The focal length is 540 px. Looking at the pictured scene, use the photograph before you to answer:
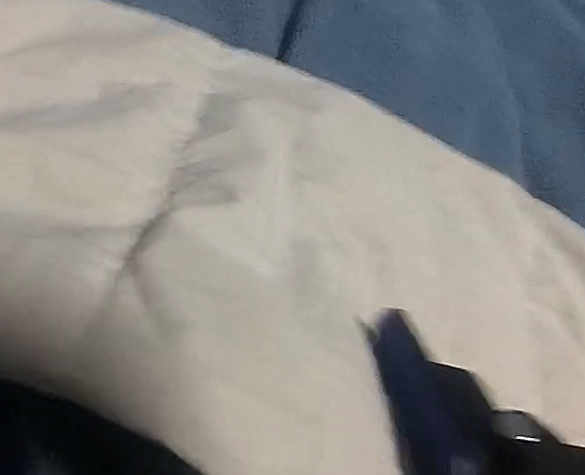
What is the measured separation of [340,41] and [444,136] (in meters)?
0.063

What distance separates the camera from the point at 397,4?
0.254 meters

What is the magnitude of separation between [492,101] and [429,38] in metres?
0.045

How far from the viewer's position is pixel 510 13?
29.4 centimetres

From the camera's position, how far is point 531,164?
249mm

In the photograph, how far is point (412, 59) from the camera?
242 mm

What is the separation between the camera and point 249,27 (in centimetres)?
21.1

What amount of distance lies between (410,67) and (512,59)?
8.1 centimetres

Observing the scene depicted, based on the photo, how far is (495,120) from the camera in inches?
9.84

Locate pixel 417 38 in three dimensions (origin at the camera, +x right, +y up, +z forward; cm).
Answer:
(6.4, 9.7, 25.0)

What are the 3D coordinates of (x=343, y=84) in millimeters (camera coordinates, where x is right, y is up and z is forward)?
(22, 64, 219)

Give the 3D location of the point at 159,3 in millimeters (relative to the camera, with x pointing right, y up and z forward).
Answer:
(-52, 94, 198)

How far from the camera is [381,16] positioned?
24.5 cm

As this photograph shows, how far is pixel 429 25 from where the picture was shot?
258 millimetres

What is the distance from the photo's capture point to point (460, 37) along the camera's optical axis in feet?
0.868
